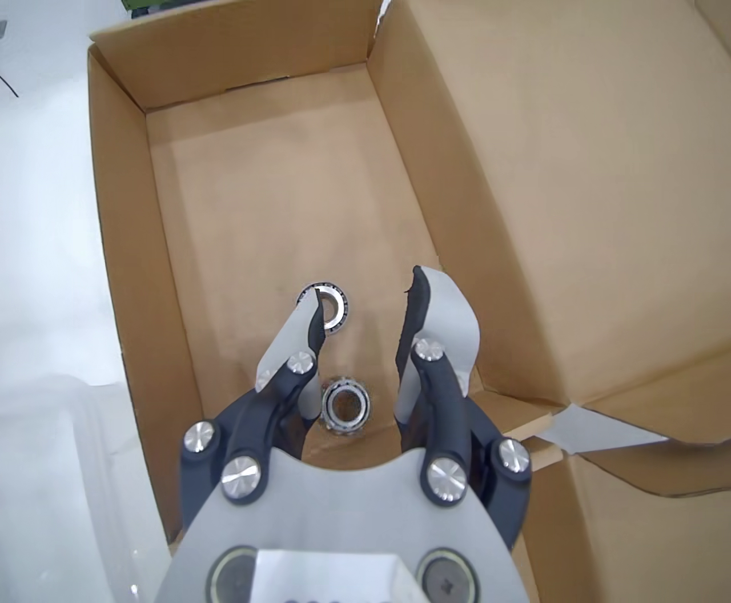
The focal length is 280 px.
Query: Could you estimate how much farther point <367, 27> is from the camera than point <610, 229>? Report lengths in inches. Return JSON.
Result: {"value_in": 2.5}
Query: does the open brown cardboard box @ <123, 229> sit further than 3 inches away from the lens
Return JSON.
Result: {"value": true}
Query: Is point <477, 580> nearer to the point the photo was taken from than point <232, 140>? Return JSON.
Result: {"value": true}
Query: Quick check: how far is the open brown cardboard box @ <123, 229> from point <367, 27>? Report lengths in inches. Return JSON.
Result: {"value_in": 9.2}
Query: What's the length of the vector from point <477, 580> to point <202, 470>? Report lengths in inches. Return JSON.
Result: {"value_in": 2.4}
